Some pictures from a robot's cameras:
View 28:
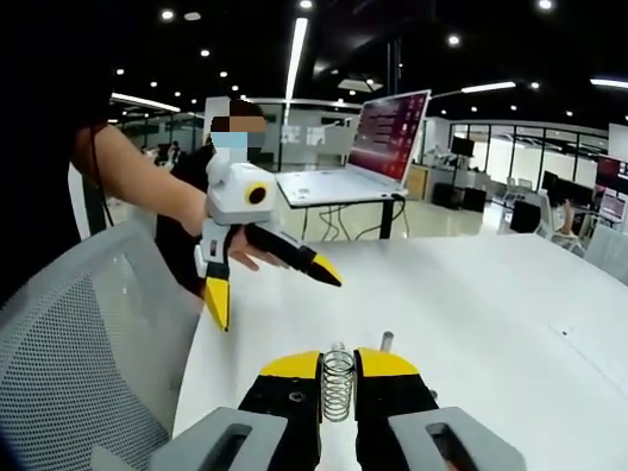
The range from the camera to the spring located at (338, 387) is 0.11 m.
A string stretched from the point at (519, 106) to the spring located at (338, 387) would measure 6.40 m.
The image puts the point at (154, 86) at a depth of 4.02 m.
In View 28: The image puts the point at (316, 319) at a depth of 0.36 m.
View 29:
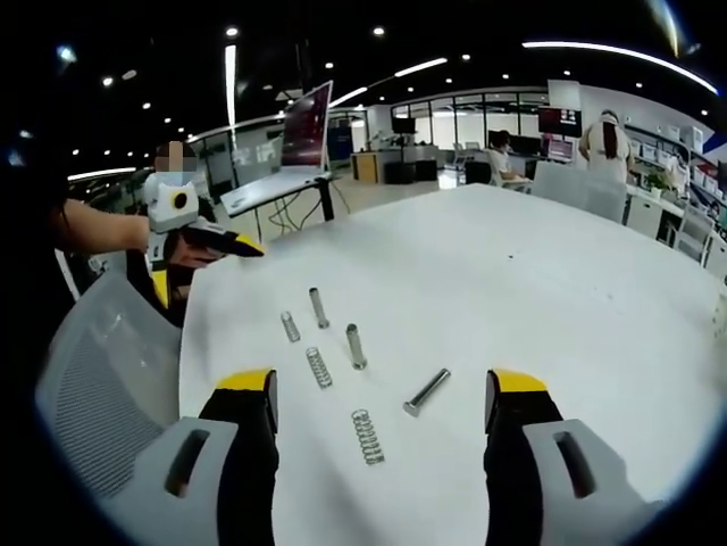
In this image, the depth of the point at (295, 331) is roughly 0.30 m.
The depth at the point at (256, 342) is 0.29 m.
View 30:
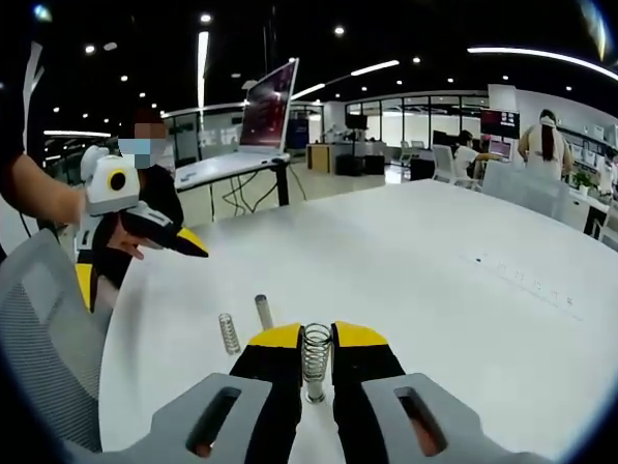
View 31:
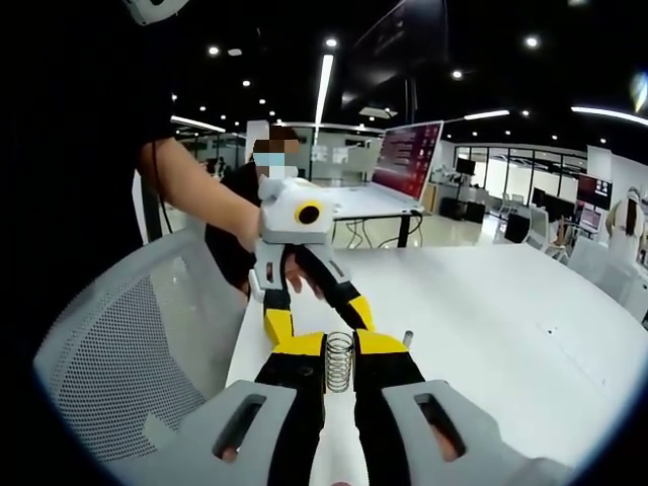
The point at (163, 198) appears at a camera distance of 0.27 m.
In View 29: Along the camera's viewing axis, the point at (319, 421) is 0.19 m out.
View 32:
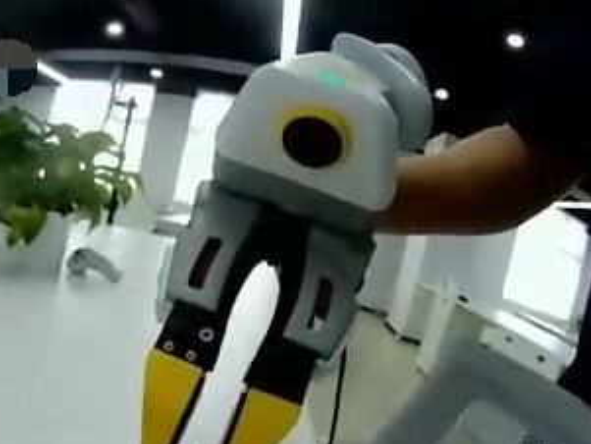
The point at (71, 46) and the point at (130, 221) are 2.49 m apart.
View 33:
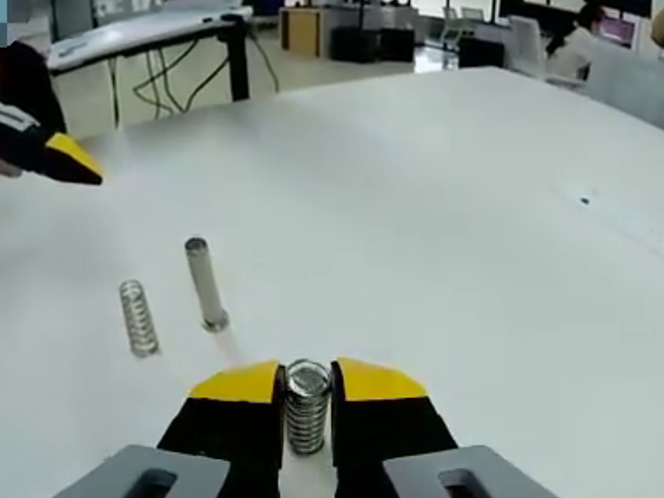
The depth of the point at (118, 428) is 0.15 m.
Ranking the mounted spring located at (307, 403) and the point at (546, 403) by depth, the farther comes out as the point at (546, 403).
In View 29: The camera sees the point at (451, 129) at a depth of 5.05 m.
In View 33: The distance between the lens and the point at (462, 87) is 0.69 m.
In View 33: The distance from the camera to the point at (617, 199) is 0.33 m.
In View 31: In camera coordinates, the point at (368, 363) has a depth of 0.08 m.
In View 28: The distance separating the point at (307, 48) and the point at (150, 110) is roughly 3.86 m.
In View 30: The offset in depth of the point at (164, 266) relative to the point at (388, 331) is 0.14 m.
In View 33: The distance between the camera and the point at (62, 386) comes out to 0.16 m.
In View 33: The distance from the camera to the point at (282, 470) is 0.14 m.
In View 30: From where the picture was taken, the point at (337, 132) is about 5.12 m away.
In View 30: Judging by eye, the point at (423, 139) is 4.80 m from the camera.
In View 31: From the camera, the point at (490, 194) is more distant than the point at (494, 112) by 1.75 m.
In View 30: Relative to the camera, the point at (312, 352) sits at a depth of 0.11 m.
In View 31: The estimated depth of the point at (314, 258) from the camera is 0.23 m.
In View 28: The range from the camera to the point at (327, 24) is 2.35 m.
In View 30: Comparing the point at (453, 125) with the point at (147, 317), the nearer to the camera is the point at (147, 317).
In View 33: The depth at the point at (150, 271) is 0.24 m.
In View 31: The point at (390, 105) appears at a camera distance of 4.20 m.
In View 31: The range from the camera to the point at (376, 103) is 4.19 m.
